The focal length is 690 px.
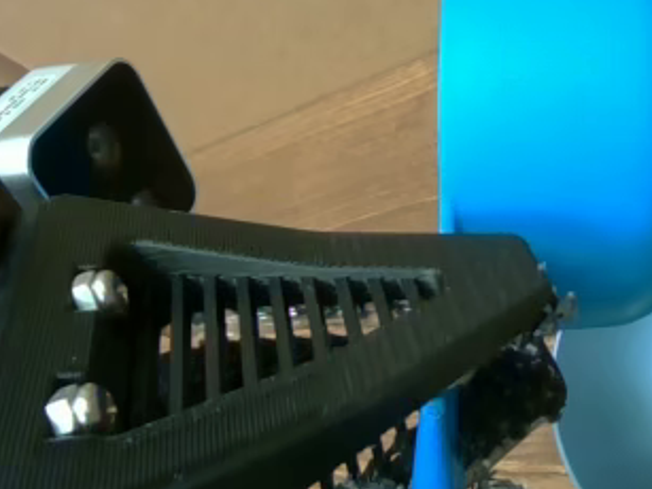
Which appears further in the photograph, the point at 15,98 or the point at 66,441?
the point at 15,98

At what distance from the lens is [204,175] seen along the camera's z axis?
89.1 centimetres

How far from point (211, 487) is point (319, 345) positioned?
26 mm

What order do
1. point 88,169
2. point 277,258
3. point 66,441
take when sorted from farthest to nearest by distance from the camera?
point 88,169, point 277,258, point 66,441

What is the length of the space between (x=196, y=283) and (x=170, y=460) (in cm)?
3.7

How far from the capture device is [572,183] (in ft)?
0.35

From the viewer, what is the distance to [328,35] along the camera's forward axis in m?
0.67

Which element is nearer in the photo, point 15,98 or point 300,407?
point 300,407

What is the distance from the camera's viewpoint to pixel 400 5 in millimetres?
608

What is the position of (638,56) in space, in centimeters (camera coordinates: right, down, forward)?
(5.0, -3.0, 10.4)

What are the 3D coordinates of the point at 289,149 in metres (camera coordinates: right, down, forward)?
(-0.035, -0.101, 0.766)

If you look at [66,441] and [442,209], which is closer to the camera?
[66,441]

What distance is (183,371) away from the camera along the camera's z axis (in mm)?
96

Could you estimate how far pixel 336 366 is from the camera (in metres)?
0.09

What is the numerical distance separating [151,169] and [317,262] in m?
0.08

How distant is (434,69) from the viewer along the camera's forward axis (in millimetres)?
638

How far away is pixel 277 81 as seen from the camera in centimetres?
75.8

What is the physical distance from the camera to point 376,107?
0.68 meters

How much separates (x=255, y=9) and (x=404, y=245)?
1.982ft

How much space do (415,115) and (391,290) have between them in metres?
0.55

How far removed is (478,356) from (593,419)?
0.24 m

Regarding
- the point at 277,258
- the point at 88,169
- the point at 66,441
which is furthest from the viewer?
the point at 88,169

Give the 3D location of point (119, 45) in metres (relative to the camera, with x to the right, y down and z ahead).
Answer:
(-0.206, -0.204, 0.768)
